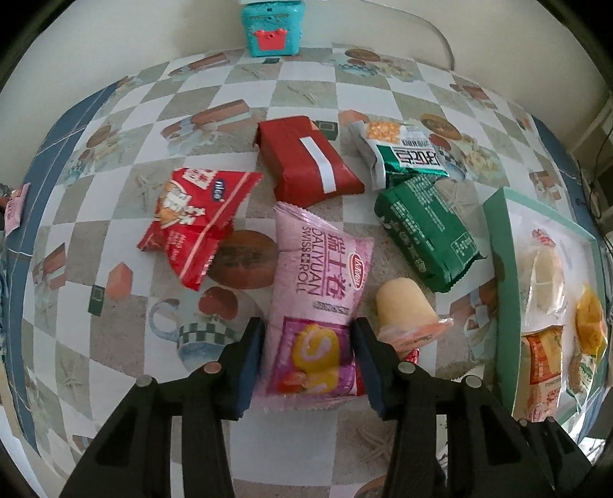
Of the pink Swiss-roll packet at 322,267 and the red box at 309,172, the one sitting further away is the red box.
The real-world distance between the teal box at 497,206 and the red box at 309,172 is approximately 15.9 cm.
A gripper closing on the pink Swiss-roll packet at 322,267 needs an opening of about 4.1 cm.
